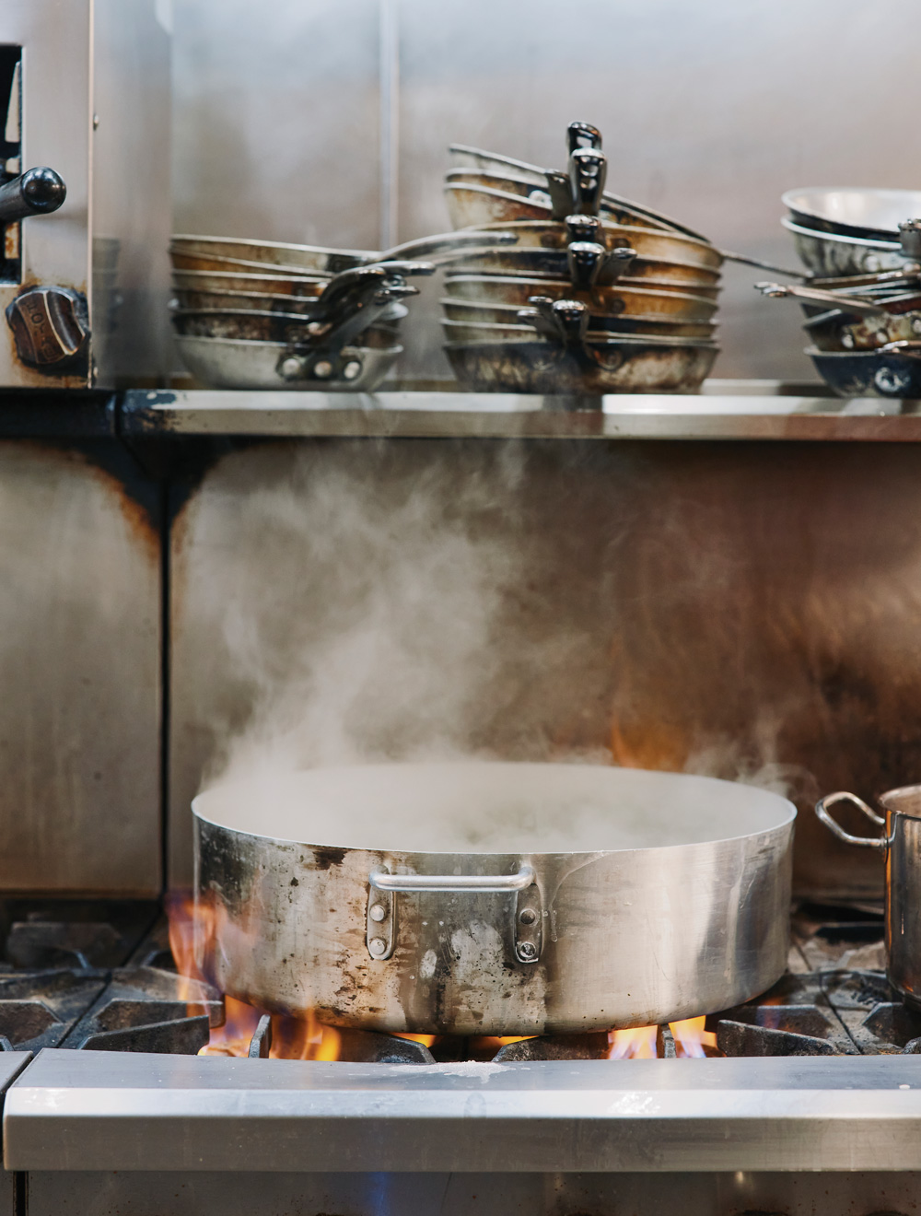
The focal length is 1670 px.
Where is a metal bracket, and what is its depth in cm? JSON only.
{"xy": [380, 920], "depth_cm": 115.6}
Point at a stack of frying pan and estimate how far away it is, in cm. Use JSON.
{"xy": [297, 309], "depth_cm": 134.6}
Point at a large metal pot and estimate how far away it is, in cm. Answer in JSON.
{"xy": [494, 897], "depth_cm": 114.9}
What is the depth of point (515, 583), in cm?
155.6
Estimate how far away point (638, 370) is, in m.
1.35
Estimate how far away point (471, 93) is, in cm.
153.3
